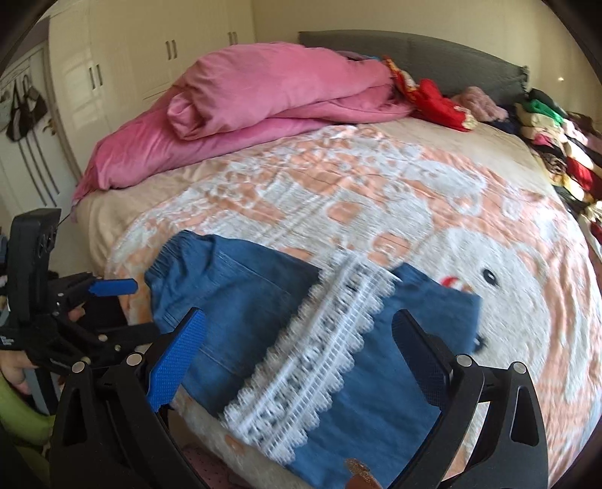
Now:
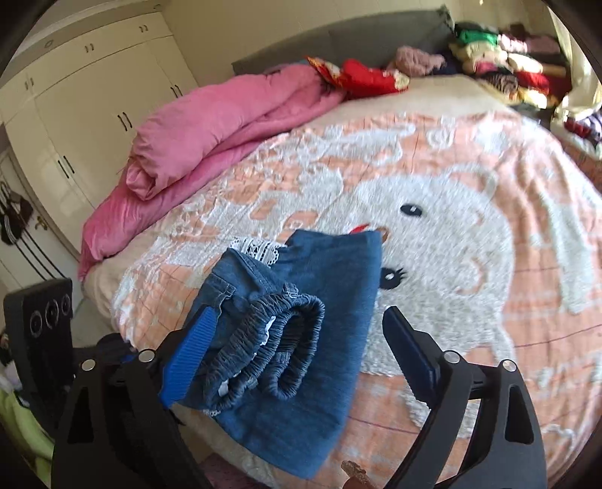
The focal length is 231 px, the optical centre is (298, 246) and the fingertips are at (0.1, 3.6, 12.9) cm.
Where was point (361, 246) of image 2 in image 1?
[467, 307]
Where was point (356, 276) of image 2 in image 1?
[460, 336]
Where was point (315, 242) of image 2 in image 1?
[429, 288]
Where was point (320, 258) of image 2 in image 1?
[430, 305]
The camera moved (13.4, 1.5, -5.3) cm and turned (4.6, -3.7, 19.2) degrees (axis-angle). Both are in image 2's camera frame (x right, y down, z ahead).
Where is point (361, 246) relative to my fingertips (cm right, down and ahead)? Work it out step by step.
Same point in image 1: (467, 307)
Lens distortion: too large to triangulate
Estimated depth ≈ 21.6 cm
Right of the camera = (x − centre x) × depth ÷ focal length = (361 − 298) × 21.6 ÷ 231 = 5.9 cm
Down from the camera = (y − centre y) × depth ÷ focal length = (246 − 246) × 21.6 ÷ 231 = 0.0 cm
From the fingertips = (right, down, depth) − fingertips = (5.9, 0.0, 21.6) − (0.1, 3.6, 12.9) = (5.8, -3.6, 8.7) cm
If I closed now, would that point be between the fingertips? no
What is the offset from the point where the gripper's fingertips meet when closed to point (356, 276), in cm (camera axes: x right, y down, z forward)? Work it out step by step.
Same point in image 1: (460, 336)
Lens distortion: too large to triangulate
Estimated depth ≈ 20.2 cm
Right of the camera = (x − centre x) × depth ÷ focal length = (356 − 298) × 20.2 ÷ 231 = 5.1 cm
Down from the camera = (y − centre y) × depth ÷ focal length = (276 − 246) × 20.2 ÷ 231 = 2.6 cm
From the fingertips = (right, down, depth) − fingertips = (5.1, 2.6, 20.2) − (0.1, 3.6, 12.9) = (5.0, -1.0, 7.3) cm
If I closed now, would that point be between the fingertips? no
